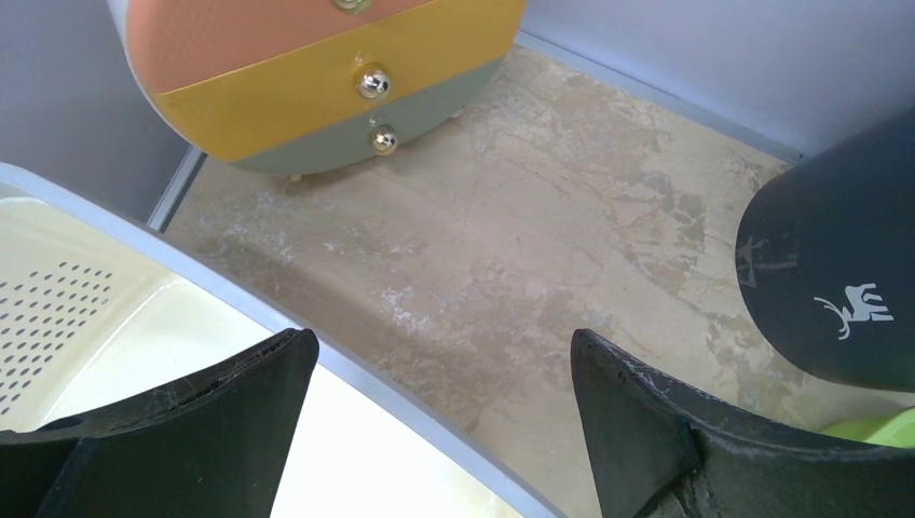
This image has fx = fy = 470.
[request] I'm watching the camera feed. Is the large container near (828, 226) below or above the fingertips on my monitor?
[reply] In the image, the large container near (828, 226) is above the fingertips.
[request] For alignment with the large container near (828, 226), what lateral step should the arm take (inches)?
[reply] Roughly 11.0 inches right.
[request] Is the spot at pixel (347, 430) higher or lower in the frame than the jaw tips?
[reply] The spot at pixel (347, 430) is lower in the frame.
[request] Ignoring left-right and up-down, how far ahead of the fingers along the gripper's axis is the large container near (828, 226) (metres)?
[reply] Around 0.168 metres forward.
